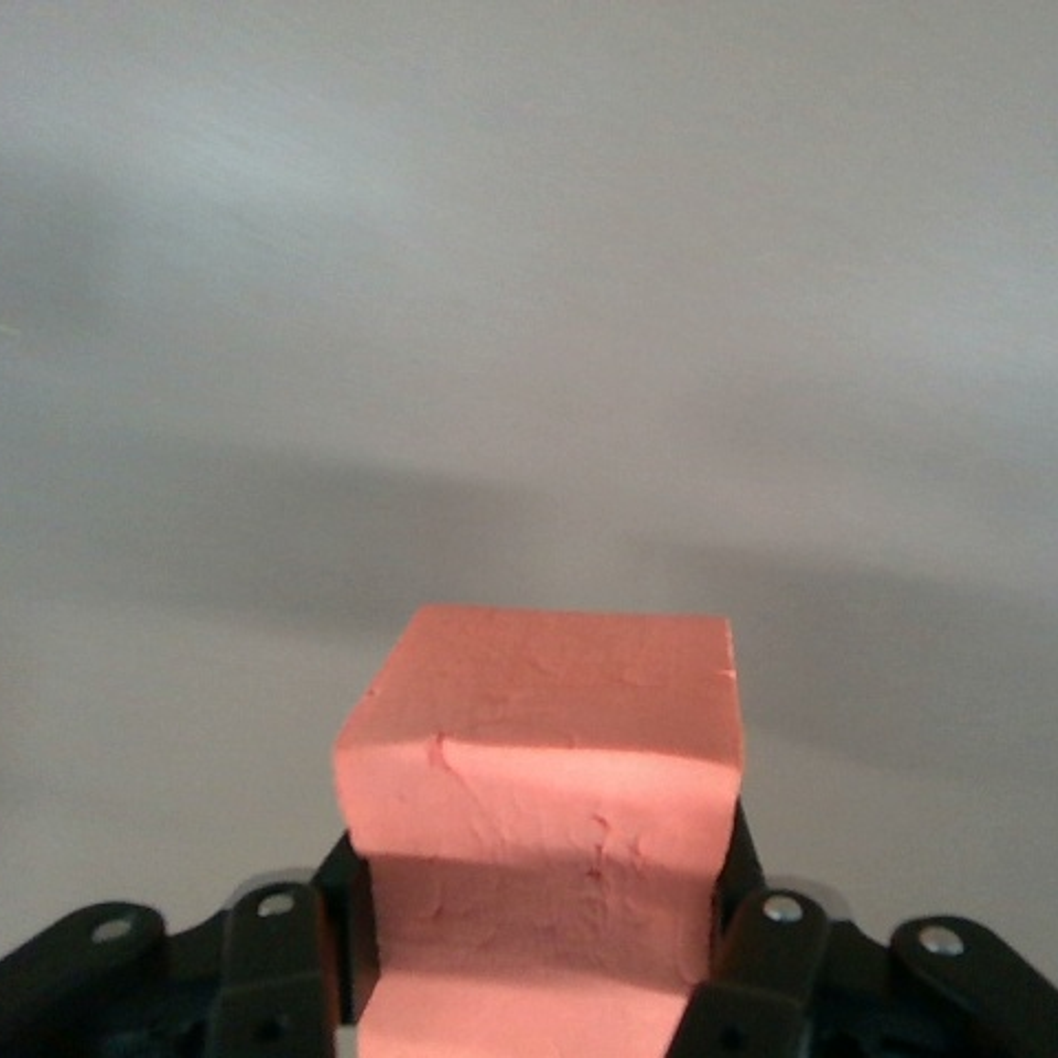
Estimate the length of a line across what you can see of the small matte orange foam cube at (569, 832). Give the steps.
True span ≈ 5.7 cm
Edge pixels: (351, 832), (730, 832)
Span in the image = 730 - 351 = 379 px
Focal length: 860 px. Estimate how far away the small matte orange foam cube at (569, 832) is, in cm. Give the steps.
Distance = focal length * true span / span in the image = 860 * 5.7 / 379 = 12.9 cm
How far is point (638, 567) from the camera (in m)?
0.309
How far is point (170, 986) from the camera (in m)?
0.104
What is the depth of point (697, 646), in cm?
15.9
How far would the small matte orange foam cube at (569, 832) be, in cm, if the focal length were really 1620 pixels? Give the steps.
Distance = focal length * true span / span in the image = 1620 * 5.7 / 379 = 24.4 cm
